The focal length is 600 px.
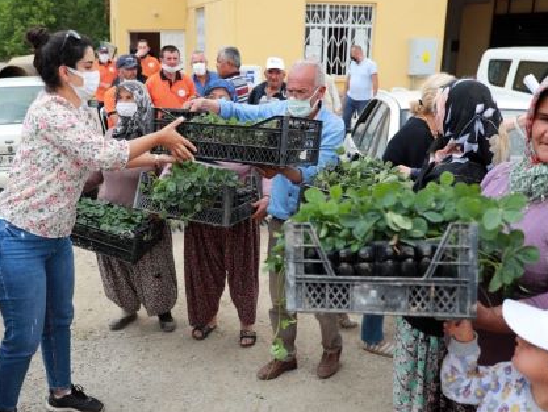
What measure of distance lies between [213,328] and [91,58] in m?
2.42

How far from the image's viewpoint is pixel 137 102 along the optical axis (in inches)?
162

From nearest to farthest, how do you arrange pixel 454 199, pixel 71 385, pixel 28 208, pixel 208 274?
pixel 454 199, pixel 28 208, pixel 71 385, pixel 208 274

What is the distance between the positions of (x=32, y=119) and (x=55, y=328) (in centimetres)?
121

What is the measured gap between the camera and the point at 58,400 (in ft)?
11.4

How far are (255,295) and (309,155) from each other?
1440mm

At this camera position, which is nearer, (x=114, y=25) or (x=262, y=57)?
(x=262, y=57)

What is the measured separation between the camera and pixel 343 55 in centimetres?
1212

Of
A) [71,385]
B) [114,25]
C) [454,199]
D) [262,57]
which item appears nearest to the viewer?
[454,199]

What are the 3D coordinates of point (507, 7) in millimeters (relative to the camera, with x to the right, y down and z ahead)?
(5907, -5033, 15858)

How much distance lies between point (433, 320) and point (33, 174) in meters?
1.88

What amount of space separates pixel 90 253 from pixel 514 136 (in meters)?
4.26

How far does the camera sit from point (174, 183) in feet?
11.3

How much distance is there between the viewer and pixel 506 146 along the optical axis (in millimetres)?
3180

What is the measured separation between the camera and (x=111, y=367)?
4.06 meters

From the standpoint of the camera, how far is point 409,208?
189 centimetres

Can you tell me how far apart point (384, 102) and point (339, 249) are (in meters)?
4.32

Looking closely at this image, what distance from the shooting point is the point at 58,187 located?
2822 mm

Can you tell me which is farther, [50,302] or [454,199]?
[50,302]

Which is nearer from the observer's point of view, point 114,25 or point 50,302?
point 50,302

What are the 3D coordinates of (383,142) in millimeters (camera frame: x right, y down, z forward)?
(978, -569, 5548)

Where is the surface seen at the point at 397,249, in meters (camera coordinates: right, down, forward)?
(0.36, 0.13, 1.80)

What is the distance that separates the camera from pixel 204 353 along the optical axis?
4.28 metres
